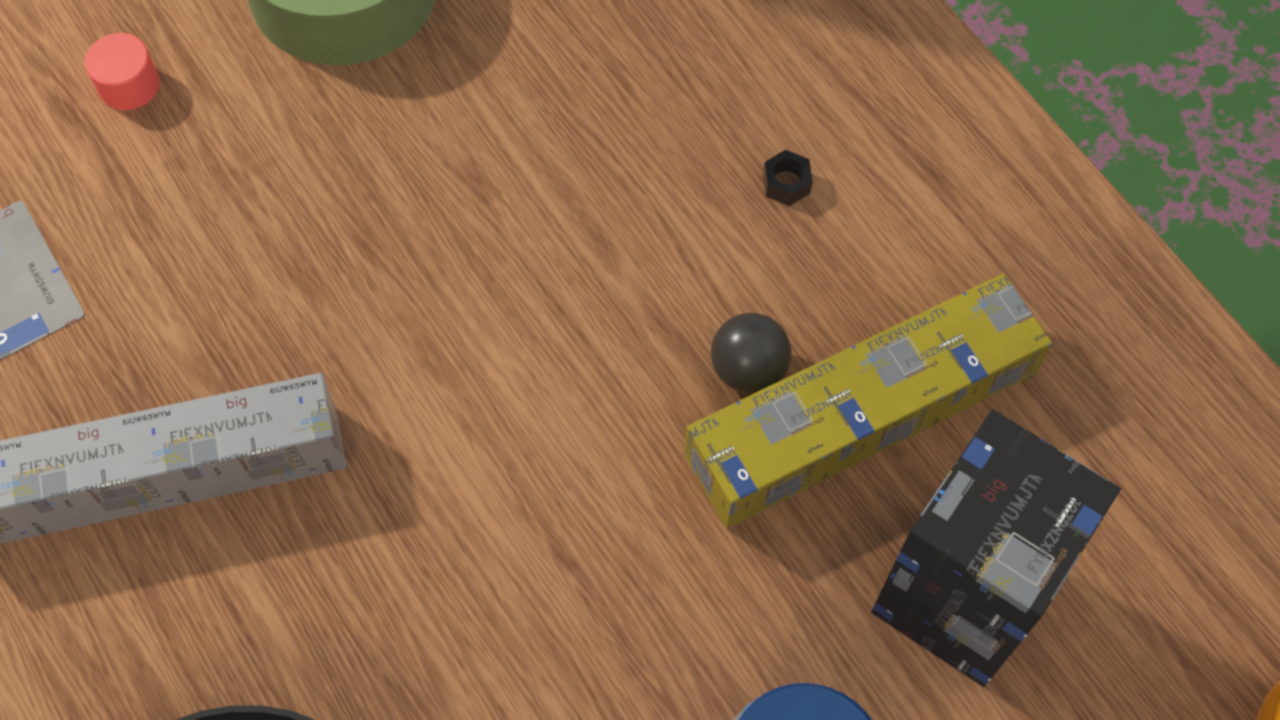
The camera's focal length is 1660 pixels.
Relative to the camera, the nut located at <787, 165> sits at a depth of 94.5 centimeters.
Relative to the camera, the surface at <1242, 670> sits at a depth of 83.2 centimeters.
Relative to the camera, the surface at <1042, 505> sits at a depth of 73.3 centimeters.
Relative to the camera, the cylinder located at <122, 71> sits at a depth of 94.2 centimeters.
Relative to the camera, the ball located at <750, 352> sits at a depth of 85.8 centimeters.
